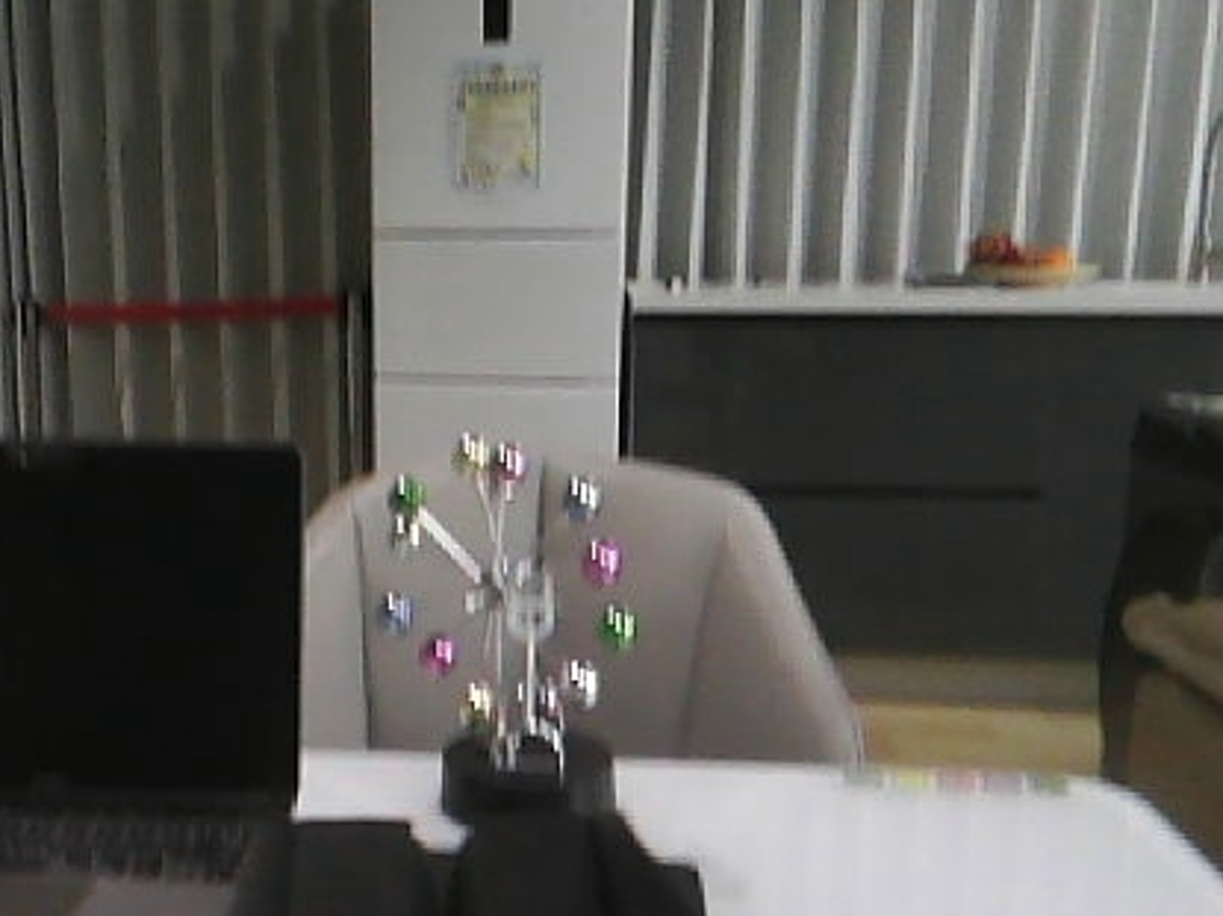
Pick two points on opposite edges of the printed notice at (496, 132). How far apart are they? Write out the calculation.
Physical size ≈ 28.5 cm
Edge pixels: (496, 57), (496, 187)
Size in the image = 187 - 57 = 130 px
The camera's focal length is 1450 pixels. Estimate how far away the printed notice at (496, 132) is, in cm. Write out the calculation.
Depth = focal length · physical size / size in the image = 1450 · 28.5 / 130 = 317.9 cm
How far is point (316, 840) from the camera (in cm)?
11.0
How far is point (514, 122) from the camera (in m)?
3.339
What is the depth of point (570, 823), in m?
0.115
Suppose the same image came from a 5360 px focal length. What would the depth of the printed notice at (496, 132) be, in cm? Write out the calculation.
Depth = focal length · physical size / size in the image = 5360 · 28.5 / 130 = 1175.1 cm
